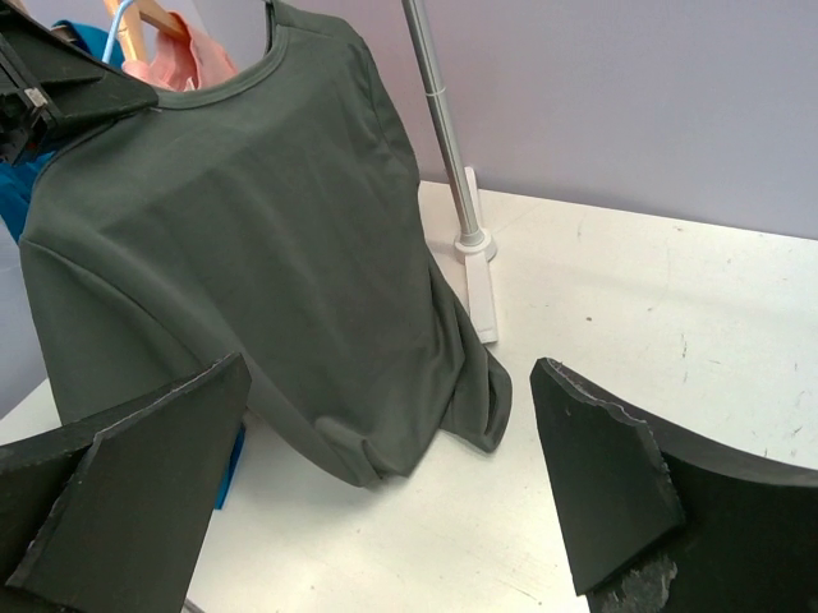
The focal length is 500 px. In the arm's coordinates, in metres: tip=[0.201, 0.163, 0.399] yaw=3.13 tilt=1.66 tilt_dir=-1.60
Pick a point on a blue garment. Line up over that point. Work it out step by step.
Blue garment: pixel (18, 179)
Where the gripper would land: below the picture
Error right in the picture: about -0.302 m
Error up in the picture: about 0.241 m
Picture right, in the arm's axes = (cos(yaw), sin(yaw)) = (cos(3.13), sin(3.13)) = (-1.000, 0.012)
Picture up, in the arm's axes = (-sin(yaw), cos(yaw)) = (-0.012, -1.000)
Move = error right * picture right + error up * picture up = -0.302 * (-1.000, 0.012) + 0.241 * (-0.012, -1.000) = (0.299, -0.245) m
Target = tip + move = (0.201, 0.163) + (0.299, -0.245) = (0.500, -0.082) m
Distance to move = sqrt(0.299^2 + (-0.245)^2) = 0.387 m
Lined up to begin with (within 0.02 m)? 0.387 >= 0.02, so no
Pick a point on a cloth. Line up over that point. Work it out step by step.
Cloth: pixel (243, 217)
Where the gripper would land: below the picture
Error right in the picture: about -0.131 m
Error up in the picture: about 0.206 m
Picture right, in the arm's axes = (cos(yaw), sin(yaw)) = (cos(3.13), sin(3.13)) = (-1.000, 0.012)
Picture up, in the arm's axes = (-sin(yaw), cos(yaw)) = (-0.012, -1.000)
Move = error right * picture right + error up * picture up = -0.131 * (-1.000, 0.012) + 0.206 * (-0.012, -1.000) = (0.129, -0.208) m
Target = tip + move = (0.201, 0.163) + (0.129, -0.208) = (0.330, -0.045) m
Distance to move = sqrt(0.129^2 + (-0.208)^2) = 0.245 m
Lined up to begin with (within 0.02 m)? 0.245 >= 0.02, so no
